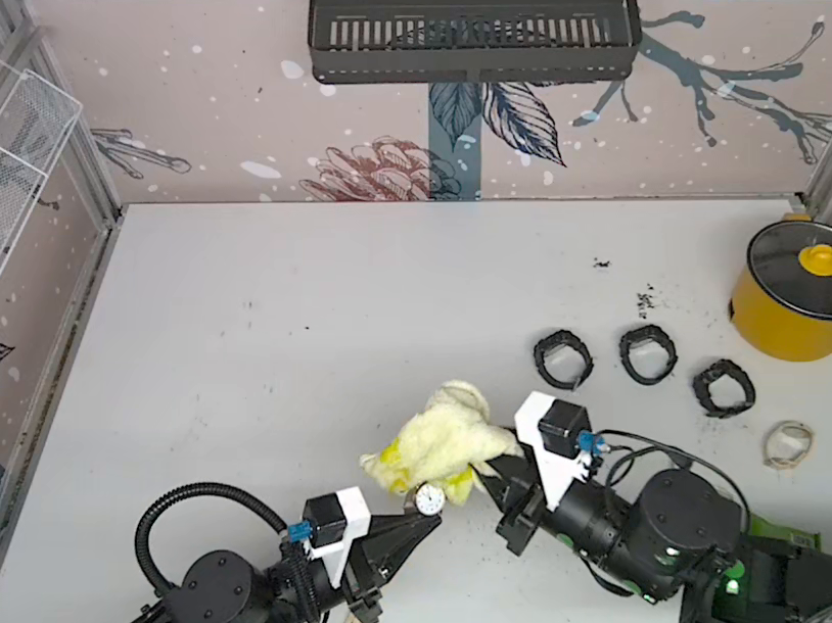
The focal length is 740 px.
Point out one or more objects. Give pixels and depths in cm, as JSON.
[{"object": "cream strap analog watch", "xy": [785, 442], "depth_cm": 95.9}, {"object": "yellow pot with glass lid", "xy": [804, 283], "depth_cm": 97.5}, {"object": "black hanging wire basket", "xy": [453, 26], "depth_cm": 107.9}]
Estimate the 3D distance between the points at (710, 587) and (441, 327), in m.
0.59
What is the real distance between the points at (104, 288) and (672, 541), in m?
0.93
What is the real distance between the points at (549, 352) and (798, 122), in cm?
55.9
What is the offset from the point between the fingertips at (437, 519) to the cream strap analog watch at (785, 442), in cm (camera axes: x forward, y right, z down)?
27.4, 45.4, -0.6
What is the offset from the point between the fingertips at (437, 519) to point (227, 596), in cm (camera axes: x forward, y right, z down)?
-11.1, -16.5, 2.3
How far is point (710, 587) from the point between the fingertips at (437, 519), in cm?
24.8
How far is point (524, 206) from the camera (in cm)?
125.9
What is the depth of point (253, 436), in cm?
97.2
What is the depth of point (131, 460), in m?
0.96
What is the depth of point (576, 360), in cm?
103.7
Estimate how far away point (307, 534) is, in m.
0.59
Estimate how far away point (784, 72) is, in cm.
108.7
